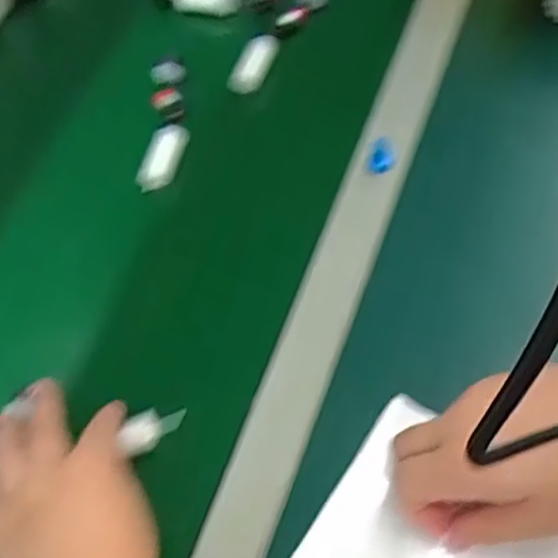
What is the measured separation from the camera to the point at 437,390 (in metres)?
0.534

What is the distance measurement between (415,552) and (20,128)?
0.656 metres

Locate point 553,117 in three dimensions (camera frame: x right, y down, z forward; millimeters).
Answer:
(215, -124, 562)

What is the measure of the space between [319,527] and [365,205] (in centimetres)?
26.7

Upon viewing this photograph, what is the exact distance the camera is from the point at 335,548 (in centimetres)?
38.7

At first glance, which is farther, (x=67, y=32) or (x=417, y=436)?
(x=67, y=32)

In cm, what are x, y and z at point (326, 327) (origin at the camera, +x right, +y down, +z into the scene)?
(3.9, 4.0, 56.8)

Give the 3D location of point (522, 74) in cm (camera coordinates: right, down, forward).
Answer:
(19.2, -15.9, 57.2)

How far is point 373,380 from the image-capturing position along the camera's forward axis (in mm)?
534

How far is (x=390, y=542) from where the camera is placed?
382 millimetres

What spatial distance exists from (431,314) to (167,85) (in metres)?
0.318

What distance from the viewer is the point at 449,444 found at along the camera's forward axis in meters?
0.357

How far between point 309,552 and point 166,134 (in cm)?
35.9

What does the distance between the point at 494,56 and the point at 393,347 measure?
24.4cm

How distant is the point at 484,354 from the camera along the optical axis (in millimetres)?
533

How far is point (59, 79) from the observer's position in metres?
0.852

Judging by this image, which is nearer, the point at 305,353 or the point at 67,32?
the point at 305,353

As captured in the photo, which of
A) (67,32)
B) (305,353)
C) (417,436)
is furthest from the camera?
(67,32)

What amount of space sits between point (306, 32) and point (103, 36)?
1.190 feet

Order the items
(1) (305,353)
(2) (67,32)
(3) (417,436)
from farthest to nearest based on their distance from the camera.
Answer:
(2) (67,32), (1) (305,353), (3) (417,436)

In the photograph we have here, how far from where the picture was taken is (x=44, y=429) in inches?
16.34

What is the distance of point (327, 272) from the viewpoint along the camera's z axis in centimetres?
56.8
